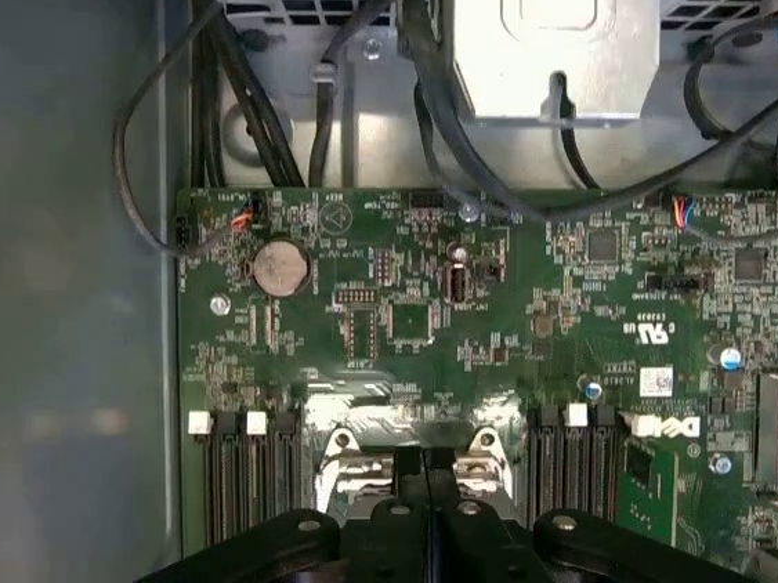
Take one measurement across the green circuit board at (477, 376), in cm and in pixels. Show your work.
Real size ~ 22.5 cm
Endpoints: (180, 367), (758, 385)
Size in pixels = sqrt((758 - 180)**2 + (385 - 367)**2) = 578 px
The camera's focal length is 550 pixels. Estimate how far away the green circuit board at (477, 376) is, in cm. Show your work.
Depth = focal length * real size / size in pixels = 550 * 22.5 / 578 = 21.4 cm
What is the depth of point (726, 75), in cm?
22.3
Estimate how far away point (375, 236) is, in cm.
20.8
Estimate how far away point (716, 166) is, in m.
0.221
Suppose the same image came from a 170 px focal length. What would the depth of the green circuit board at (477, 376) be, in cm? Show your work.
Depth = focal length * real size / size in pixels = 170 * 22.5 / 578 = 6.6 cm
